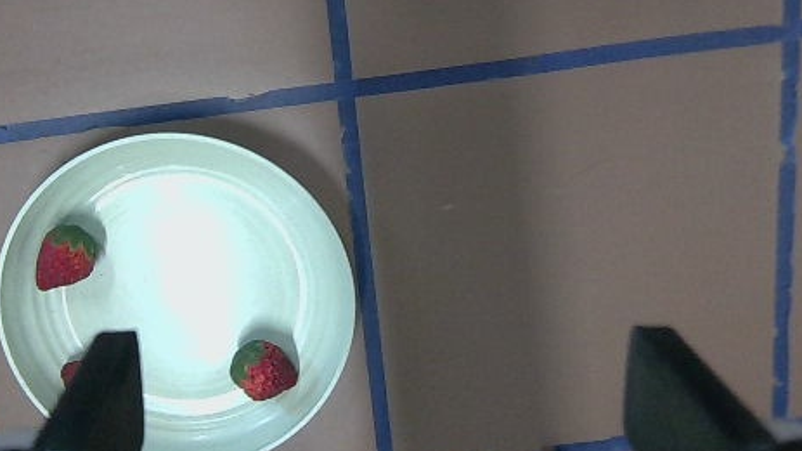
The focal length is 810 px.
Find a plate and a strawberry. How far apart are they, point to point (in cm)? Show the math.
Plate: pixel (219, 257), depth ≈ 45.4 cm
Strawberry: pixel (262, 366), depth ≈ 44.7 cm
Difference in the image plane ≈ 6.4 cm
Depth difference = 45.4 − 44.7 = 0.7 cm
Straight-line distance = √(difference in the image plane² + depth difference²) = √(6.4² + 0.7²) = 6.4 cm
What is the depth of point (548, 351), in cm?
47.5
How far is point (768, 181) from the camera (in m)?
0.450
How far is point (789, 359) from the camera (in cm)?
47.7
